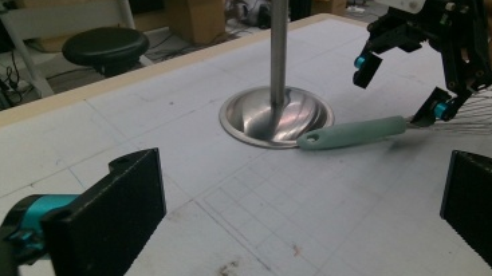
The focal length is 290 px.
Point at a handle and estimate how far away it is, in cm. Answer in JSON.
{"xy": [351, 134], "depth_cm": 32.9}
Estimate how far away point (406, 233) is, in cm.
24.9
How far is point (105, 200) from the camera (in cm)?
6.3
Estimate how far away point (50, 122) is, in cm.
35.8
